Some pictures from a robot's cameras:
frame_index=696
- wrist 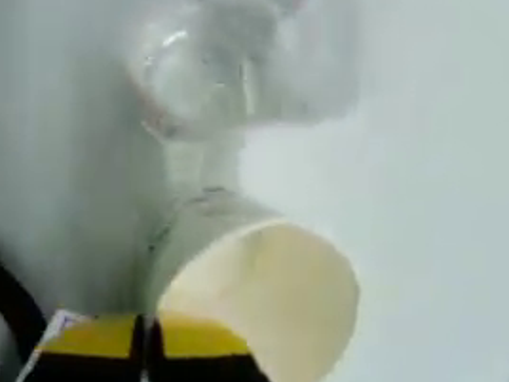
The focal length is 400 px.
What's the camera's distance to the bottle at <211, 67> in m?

0.183 meters

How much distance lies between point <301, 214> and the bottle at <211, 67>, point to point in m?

0.083 meters

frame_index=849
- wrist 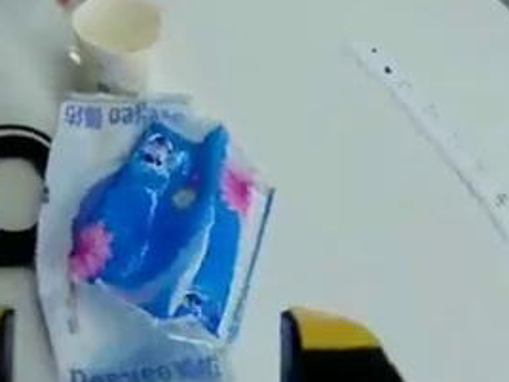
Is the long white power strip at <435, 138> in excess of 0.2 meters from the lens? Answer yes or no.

yes

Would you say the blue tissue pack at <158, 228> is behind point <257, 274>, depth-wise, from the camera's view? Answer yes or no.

no

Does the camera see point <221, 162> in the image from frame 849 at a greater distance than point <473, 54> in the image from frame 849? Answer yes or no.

no

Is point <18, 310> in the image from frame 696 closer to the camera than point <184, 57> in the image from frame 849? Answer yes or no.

yes

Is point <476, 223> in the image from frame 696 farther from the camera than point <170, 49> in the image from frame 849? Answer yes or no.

no

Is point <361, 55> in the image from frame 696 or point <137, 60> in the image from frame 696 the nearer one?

point <137, 60> in the image from frame 696

